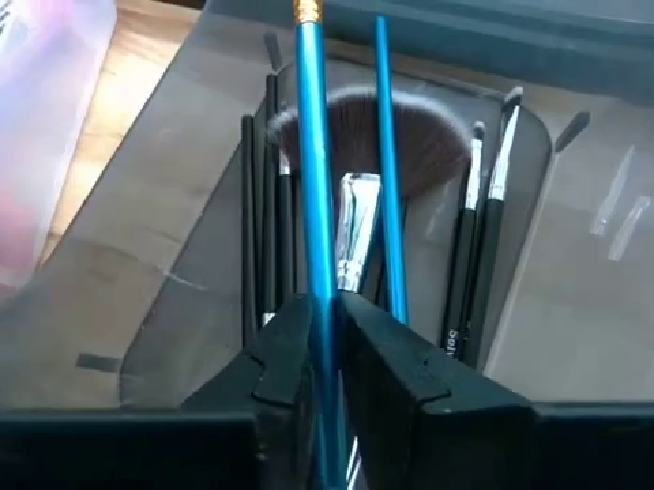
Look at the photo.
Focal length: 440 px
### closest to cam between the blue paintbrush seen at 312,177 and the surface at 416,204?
The blue paintbrush seen at 312,177

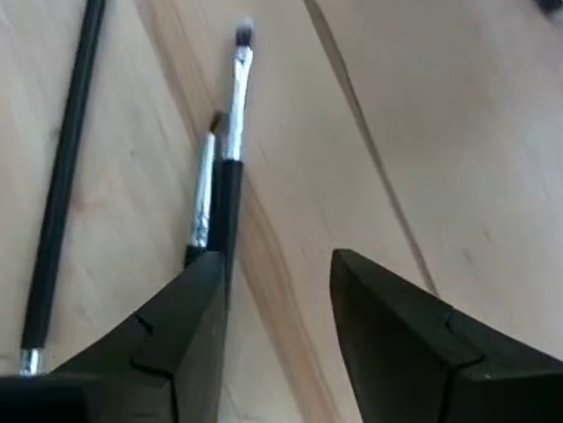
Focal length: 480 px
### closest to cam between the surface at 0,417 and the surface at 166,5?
The surface at 0,417

